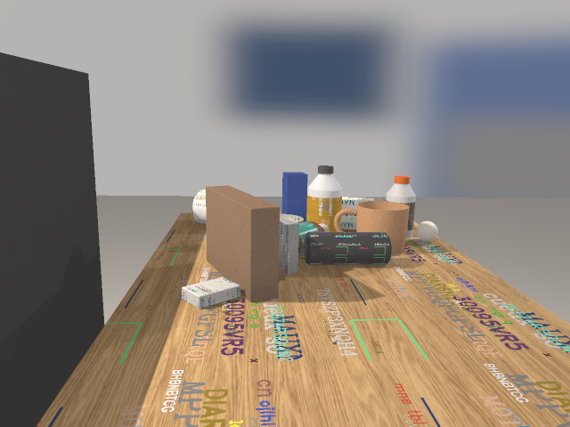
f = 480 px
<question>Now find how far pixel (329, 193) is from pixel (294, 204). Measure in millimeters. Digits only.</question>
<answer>140</answer>
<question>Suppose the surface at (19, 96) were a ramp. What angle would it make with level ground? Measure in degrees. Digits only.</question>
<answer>90</answer>
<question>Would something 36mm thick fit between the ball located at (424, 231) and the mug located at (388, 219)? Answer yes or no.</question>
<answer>yes</answer>
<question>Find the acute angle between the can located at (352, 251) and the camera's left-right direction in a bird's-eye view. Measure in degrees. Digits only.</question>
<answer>3</answer>
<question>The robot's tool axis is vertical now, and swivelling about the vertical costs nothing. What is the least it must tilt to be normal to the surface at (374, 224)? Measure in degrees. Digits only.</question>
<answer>89</answer>
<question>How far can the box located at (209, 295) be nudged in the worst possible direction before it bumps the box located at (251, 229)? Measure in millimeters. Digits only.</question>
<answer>5</answer>
